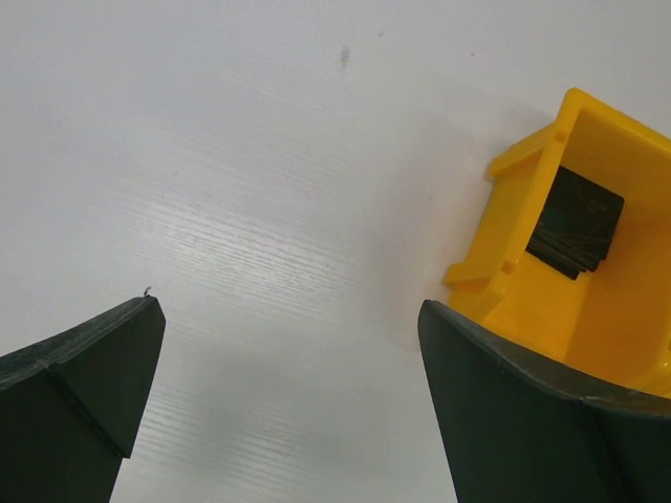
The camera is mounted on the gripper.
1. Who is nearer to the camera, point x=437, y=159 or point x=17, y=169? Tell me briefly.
From the camera's viewpoint, the closer of point x=437, y=159 and point x=17, y=169 is point x=17, y=169.
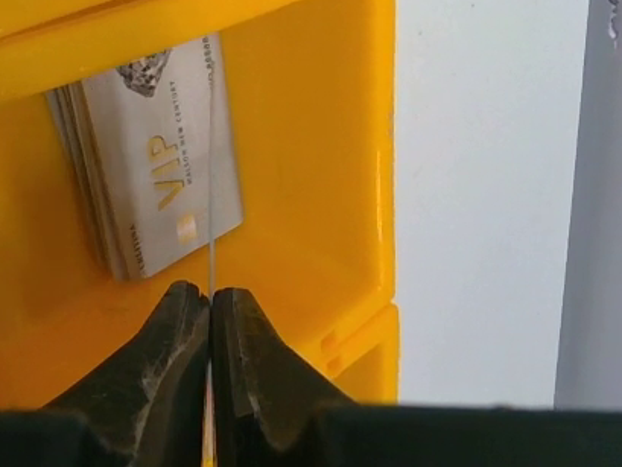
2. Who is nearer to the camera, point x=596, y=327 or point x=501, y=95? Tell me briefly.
From the camera's viewpoint, the closer of point x=596, y=327 and point x=501, y=95 is point x=501, y=95.
